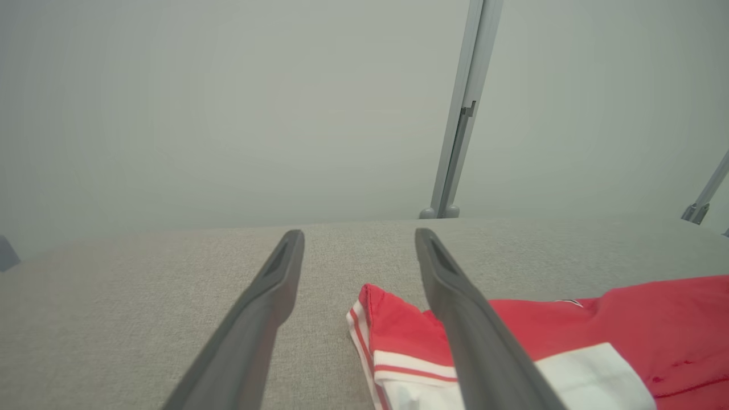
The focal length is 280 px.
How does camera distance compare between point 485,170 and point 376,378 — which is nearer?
point 376,378

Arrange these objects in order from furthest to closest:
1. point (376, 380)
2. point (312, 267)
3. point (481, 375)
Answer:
1. point (312, 267)
2. point (376, 380)
3. point (481, 375)

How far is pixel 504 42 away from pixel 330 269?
24.51 inches

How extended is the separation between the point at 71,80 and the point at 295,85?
38.6 centimetres

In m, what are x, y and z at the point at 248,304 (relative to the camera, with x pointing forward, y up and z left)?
(0.072, -0.023, 0.031)

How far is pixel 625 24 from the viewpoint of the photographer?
0.598 metres

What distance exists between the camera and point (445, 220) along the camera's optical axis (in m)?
0.414

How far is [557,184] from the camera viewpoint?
78.2cm

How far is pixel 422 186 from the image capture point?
0.704 m

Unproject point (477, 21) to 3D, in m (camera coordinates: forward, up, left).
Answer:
(0.558, 0.402, -0.232)

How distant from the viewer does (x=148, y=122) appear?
51.1 cm

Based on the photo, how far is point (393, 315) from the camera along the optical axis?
206mm

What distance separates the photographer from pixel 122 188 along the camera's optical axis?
551mm

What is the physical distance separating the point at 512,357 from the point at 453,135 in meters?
0.667

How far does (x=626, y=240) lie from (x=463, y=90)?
1.396 feet

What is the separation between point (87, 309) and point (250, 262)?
139mm

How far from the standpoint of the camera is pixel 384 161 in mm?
651

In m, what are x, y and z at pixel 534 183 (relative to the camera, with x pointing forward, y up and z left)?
(0.767, 0.093, -0.474)

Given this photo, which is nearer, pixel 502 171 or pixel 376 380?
pixel 376 380

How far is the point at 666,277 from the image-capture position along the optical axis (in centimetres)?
31.3

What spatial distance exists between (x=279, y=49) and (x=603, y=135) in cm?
83.8

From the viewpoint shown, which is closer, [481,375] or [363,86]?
[481,375]

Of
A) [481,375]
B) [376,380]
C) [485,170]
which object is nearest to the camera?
[481,375]
